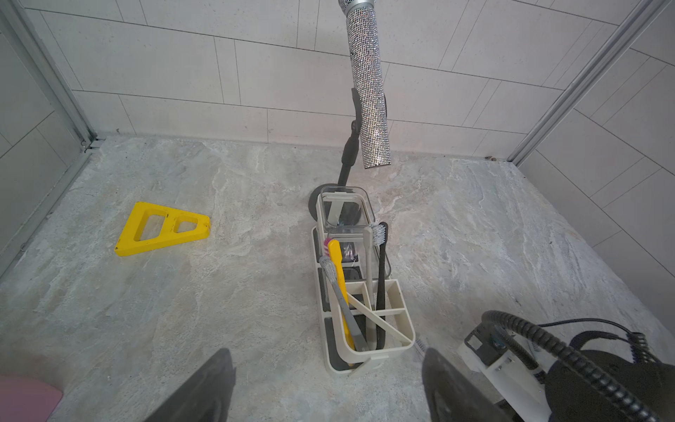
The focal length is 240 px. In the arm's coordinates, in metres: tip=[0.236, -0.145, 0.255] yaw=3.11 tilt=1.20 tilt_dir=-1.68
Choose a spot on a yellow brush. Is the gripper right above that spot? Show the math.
Yellow brush: at (334, 245)
Where the gripper would land: (289, 412)
Gap right in the image ≈ 0.030 m
Gap up in the image ≈ 0.136 m
Image right, in the arm's axes = (cos(yaw), sin(yaw)) = (cos(3.11), sin(3.11)) = (-1.000, 0.032)
Image up, in the arm's axes = (-sin(yaw), cos(yaw)) = (-0.032, -1.000)
Move = gap right × image right + gap up × image up = 0.030 × (-1.000, 0.032) + 0.136 × (-0.032, -1.000) = (-0.034, -0.135) m
Target = tip + move = (0.236, -0.145) + (-0.034, -0.135) = (0.202, -0.280) m
Distance to move = √((-0.034)² + (-0.135)²) = 0.139 m
Lined up (within 0.02 m)? 0.139 ≥ 0.02, so no
